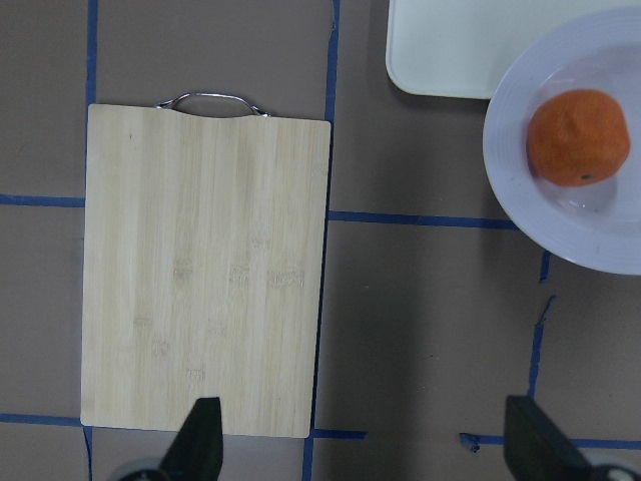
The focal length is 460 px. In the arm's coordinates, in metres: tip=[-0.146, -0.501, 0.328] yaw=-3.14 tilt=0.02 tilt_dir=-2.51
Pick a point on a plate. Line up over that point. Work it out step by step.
Plate: pixel (588, 224)
Spot straight below the gripper: (329, 268)
Gap right in the picture ~ 0.227 m
Gap up in the picture ~ 0.048 m
Picture right, in the arm's axes = (cos(yaw), sin(yaw)) = (cos(-3.14), sin(-3.14)) = (-1.000, -0.002)
Picture up, in the arm's axes = (-sin(yaw), cos(yaw)) = (0.002, -1.000)
Move = gap right * picture right + gap up * picture up = 0.227 * (-1.000, -0.002) + 0.048 * (0.002, -1.000) = (-0.227, -0.048) m
New position = tip + move = (-0.146, -0.501) + (-0.227, -0.048) = (-0.373, -0.549) m
Distance to move = sqrt((-0.227)**2 + (-0.048)**2) = 0.232 m
Lined up before the move (within 0.02 m)? 0.232 >= 0.02, so no
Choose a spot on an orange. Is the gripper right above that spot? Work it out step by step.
Orange: pixel (577, 132)
Spot straight below the gripper: (329, 268)
Gap right in the picture ~ 0.193 m
Gap up in the picture ~ 0.123 m
Picture right, in the arm's axes = (cos(yaw), sin(yaw)) = (cos(-3.14), sin(-3.14)) = (-1.000, -0.002)
Picture up, in the arm's axes = (-sin(yaw), cos(yaw)) = (0.002, -1.000)
Move = gap right * picture right + gap up * picture up = 0.193 * (-1.000, -0.002) + 0.123 * (0.002, -1.000) = (-0.193, -0.123) m
New position = tip + move = (-0.146, -0.501) + (-0.193, -0.123) = (-0.339, -0.624) m
Distance to move = sqrt((-0.193)**2 + (-0.123)**2) = 0.229 m
Lined up (within 0.02 m)? 0.229 >= 0.02, so no
